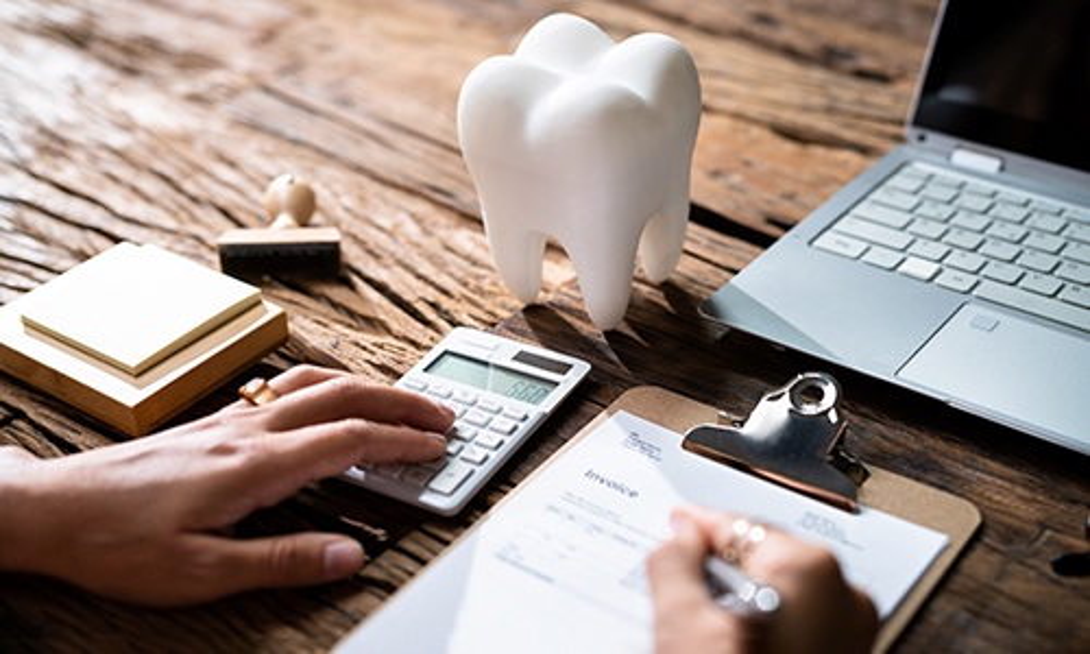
<question>how far between the white keyboard key seen at column 873, row 232 and the white tooth model seen at column 583, row 158
I need it in cm.</question>
<answer>Approximately 21.8 cm.</answer>
<question>Which one is less deep in the scene, the black pen seen at column 740, row 589 or the white keyboard key seen at column 873, row 232?</question>
<answer>The black pen.</answer>
<question>ok so the spot at pixel column 515, row 308 and the metal clipboard clip, which one is further away from the camera in this shot</question>
<answer>The spot at pixel column 515, row 308.</answer>
<question>How far into the scene is the yellow sticky note pad seen at column 136, row 306, counting from the camera? I need it in cm.</question>
<answer>Approximately 95.9 cm.</answer>
